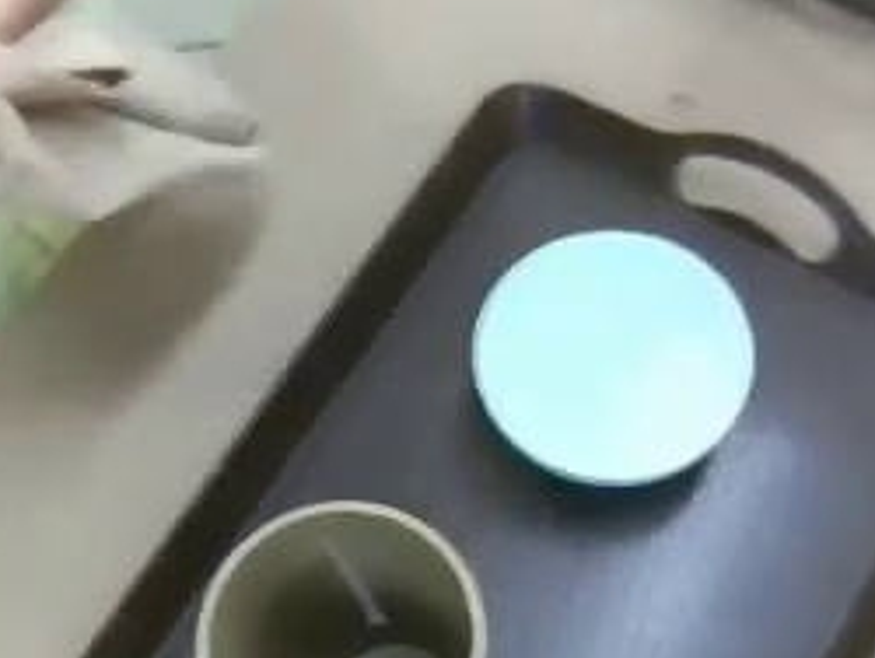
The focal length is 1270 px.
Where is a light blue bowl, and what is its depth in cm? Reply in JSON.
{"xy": [614, 358], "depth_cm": 51.1}
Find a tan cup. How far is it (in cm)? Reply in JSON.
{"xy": [341, 621], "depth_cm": 47.5}
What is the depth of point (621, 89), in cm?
62.5
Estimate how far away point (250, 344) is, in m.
0.603
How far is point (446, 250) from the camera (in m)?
0.601
